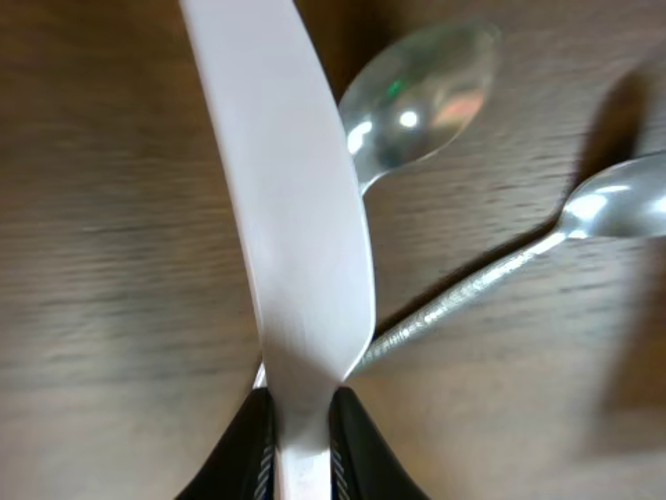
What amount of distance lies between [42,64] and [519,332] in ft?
0.49

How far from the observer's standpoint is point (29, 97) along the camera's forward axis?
87 mm

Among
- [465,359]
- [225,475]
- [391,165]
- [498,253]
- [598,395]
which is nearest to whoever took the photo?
[225,475]

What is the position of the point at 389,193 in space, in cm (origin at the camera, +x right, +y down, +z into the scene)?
(1.4, -1.4, 11.3)

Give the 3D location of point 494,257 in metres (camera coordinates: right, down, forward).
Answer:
(0.045, 0.002, 0.130)

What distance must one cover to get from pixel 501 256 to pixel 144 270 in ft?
0.32

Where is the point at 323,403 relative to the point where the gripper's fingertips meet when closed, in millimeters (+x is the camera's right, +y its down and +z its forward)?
(5, -5, -8)

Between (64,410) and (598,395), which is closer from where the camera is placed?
(64,410)

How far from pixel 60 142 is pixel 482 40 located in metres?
0.09

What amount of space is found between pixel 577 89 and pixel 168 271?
10.8cm

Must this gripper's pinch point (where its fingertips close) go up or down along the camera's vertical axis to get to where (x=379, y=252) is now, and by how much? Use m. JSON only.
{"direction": "up", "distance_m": 0.033}

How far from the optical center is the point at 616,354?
6.48 inches

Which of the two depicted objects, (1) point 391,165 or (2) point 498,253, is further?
(2) point 498,253

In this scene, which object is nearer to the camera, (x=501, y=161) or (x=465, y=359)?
(x=501, y=161)

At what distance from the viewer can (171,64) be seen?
8.9 cm

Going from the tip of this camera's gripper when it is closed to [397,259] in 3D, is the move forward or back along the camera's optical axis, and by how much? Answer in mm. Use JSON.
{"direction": "forward", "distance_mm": 30}

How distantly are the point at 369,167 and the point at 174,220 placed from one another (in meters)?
0.05

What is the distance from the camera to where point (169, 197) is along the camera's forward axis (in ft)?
0.34

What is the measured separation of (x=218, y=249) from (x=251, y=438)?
5.6cm

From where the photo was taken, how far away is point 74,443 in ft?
0.48

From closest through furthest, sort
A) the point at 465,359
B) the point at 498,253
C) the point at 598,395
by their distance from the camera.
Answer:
the point at 498,253 → the point at 465,359 → the point at 598,395

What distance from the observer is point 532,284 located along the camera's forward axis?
0.14 m

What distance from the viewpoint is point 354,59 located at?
94 mm

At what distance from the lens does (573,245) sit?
0.13 m

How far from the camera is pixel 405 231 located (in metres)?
0.12

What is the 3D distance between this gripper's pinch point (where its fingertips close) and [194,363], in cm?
5.3

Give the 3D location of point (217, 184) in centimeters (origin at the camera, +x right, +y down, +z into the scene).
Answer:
(-2.7, -1.5, 10.4)
